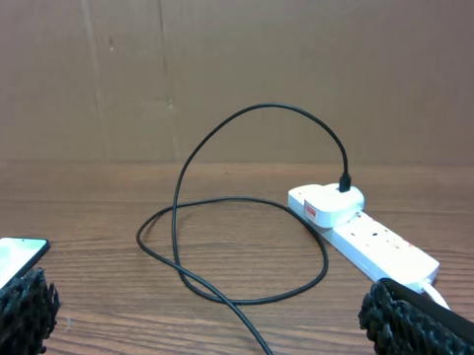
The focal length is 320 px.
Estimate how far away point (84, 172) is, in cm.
63.2
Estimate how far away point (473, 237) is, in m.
0.395
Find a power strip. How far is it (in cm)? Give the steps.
Location: (388, 257)
Opposite edges: (309, 185), (447, 307)
Span in pixels = sqrt((447 - 309)^2 + (307 - 185)^2) = 184 px
Physical span ≈ 19.5 cm
Depth = focal length * physical span / span in pixels = 320 * 19.5 / 184 = 33.9 cm
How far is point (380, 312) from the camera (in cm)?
9.1
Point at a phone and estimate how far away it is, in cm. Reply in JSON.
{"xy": [10, 256], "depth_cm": 38.9}
